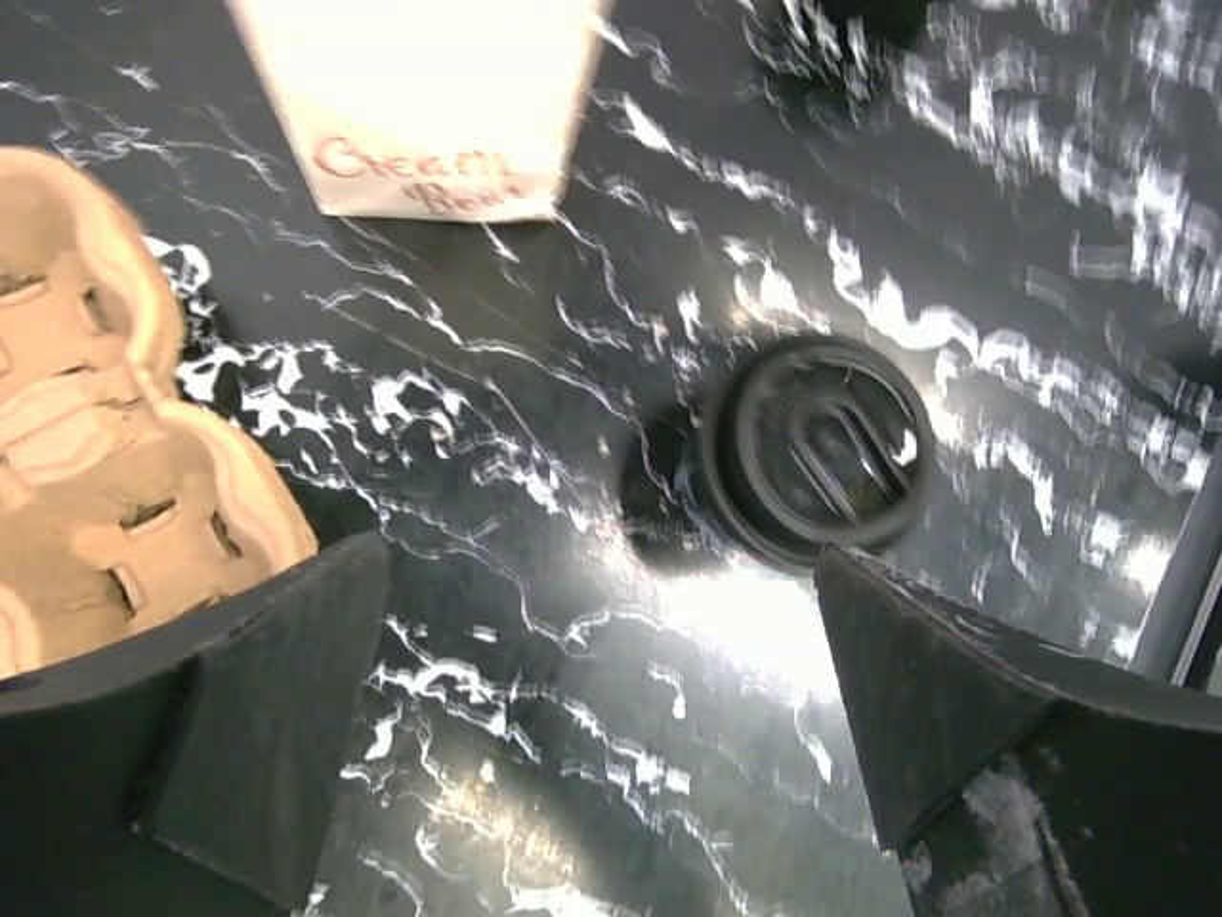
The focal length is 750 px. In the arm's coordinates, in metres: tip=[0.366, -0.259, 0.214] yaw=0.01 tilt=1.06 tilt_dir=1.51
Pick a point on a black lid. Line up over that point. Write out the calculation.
Black lid: pixel (816, 440)
Going straight down, the gripper lands at: (554, 588)
Error right in the image ≈ 0.082 m
Error up in the image ≈ 0.048 m
Image right, in the arm's axes = (cos(yaw), sin(yaw)) = (cos(0.01), sin(0.01)) = (1.000, 0.010)
Image up, in the arm's axes = (-sin(yaw), cos(yaw)) = (-0.010, 1.000)
Move = error right × image right + error up × image up = 0.082 × (1.000, 0.010) + 0.048 × (-0.010, 1.000) = (0.082, 0.049) m
Target = tip + move = (0.366, -0.259) + (0.082, 0.049) = (0.448, -0.210) m
Distance to move = √(0.082² + 0.049²) = 0.096 m
Lined up before moving (within 0.02 m)? 0.096 ≥ 0.02, so no
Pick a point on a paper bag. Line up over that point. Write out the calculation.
Paper bag: pixel (422, 109)
Going straight down, the gripper lands at: (554, 588)
Error right in the image ≈ -0.058 m
Error up in the image ≈ 0.174 m
Image right, in the arm's axes = (cos(yaw), sin(yaw)) = (cos(0.01), sin(0.01)) = (1.000, 0.010)
Image up, in the arm's axes = (-sin(yaw), cos(yaw)) = (-0.010, 1.000)
Move = error right × image right + error up × image up = -0.058 × (1.000, 0.010) + 0.174 × (-0.010, 1.000) = (-0.060, 0.173) m
Target = tip + move = (0.366, -0.259) + (-0.060, 0.173) = (0.306, -0.086) m
Distance to move = √((-0.060)² + 0.173²) = 0.183 m
Lined up before moving (within 0.02 m)? 0.183 ≥ 0.02, so no
